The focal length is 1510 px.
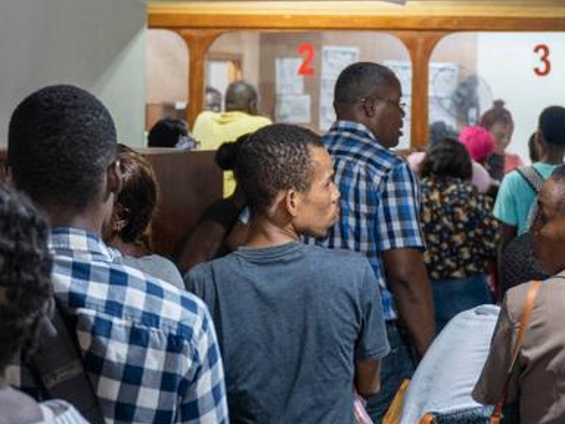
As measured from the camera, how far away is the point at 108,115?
2.97 m

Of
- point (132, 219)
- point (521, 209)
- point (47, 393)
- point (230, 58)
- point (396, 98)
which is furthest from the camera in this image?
point (230, 58)

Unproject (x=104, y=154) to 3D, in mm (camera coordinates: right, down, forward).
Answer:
(-322, -103, 2796)

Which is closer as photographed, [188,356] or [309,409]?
[188,356]

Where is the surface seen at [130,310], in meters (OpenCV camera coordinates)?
(-0.26, 0.17, 2.60)

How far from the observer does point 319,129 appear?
12.3 metres

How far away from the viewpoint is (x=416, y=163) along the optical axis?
9304 mm

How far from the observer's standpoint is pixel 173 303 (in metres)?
2.65

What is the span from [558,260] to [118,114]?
548 centimetres

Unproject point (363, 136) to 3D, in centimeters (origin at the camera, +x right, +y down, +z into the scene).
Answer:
(30, -28, 565)

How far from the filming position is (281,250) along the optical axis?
3689 mm

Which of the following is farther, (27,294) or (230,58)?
(230,58)

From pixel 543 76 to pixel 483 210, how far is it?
20.1ft

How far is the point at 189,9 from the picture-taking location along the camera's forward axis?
11399 millimetres

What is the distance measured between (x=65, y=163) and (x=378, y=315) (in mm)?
1207

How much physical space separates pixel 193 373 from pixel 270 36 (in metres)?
9.75

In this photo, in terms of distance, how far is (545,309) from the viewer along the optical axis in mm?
3176

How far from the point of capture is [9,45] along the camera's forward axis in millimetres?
7696

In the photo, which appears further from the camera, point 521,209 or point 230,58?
point 230,58

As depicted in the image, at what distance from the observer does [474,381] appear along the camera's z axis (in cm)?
364

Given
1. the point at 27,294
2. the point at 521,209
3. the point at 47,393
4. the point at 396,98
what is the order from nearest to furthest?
the point at 27,294, the point at 47,393, the point at 396,98, the point at 521,209

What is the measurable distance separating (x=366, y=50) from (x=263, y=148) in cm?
834

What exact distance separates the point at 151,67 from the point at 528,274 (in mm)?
8510
